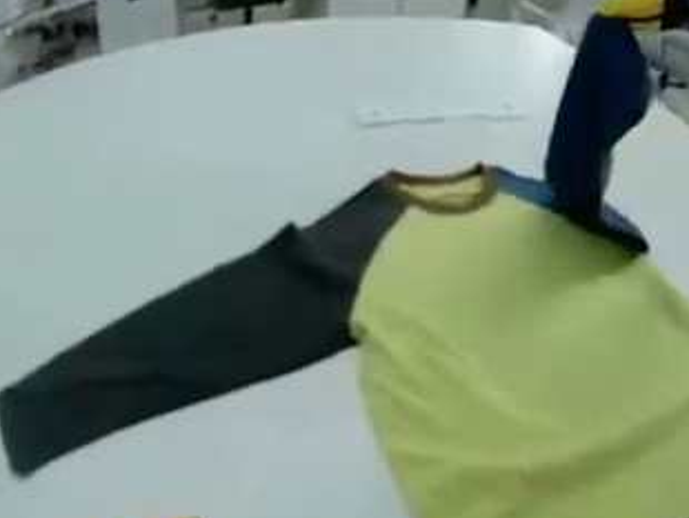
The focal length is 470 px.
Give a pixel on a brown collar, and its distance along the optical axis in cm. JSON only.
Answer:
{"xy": [450, 192], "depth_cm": 51.5}

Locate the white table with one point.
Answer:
(67, 183)

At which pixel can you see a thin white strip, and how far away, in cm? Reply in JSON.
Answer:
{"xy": [441, 112], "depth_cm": 67.9}

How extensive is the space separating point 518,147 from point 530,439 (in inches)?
17.43

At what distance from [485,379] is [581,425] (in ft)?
0.269

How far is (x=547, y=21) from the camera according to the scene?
6.637ft

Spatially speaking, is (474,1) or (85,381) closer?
(85,381)

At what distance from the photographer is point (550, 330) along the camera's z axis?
372mm

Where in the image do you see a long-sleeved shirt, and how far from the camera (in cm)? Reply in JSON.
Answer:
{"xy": [534, 383], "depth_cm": 33.2}

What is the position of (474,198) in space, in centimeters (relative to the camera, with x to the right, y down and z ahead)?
(14.1, -6.8, 50.6)

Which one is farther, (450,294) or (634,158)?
(634,158)

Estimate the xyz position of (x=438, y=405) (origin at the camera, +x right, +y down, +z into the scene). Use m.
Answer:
(0.065, 0.104, 0.319)

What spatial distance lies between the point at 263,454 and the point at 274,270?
0.172 metres

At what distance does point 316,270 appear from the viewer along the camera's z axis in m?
0.419

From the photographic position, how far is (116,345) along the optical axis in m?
0.361

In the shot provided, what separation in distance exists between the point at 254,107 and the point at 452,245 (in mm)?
397

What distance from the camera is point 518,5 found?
2.160m

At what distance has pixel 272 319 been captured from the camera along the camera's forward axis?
380 millimetres

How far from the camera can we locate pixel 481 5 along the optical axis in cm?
353.2

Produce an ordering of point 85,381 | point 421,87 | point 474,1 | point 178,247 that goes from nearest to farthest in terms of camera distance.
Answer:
1. point 85,381
2. point 178,247
3. point 421,87
4. point 474,1

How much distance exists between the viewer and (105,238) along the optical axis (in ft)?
1.518

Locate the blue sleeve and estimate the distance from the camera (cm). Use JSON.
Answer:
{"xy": [596, 116], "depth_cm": 33.6}
